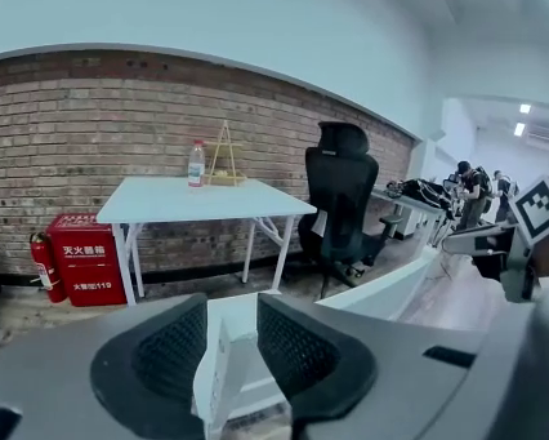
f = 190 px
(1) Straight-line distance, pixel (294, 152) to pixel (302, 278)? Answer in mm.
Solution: 990 mm.
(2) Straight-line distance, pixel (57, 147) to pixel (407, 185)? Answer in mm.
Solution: 2553 mm.
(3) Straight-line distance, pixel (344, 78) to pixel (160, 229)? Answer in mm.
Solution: 1682 mm.
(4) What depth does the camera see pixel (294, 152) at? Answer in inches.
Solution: 54.9 in.
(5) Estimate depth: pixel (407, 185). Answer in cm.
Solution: 165.5 cm.
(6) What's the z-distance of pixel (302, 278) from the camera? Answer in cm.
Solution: 162.0 cm.
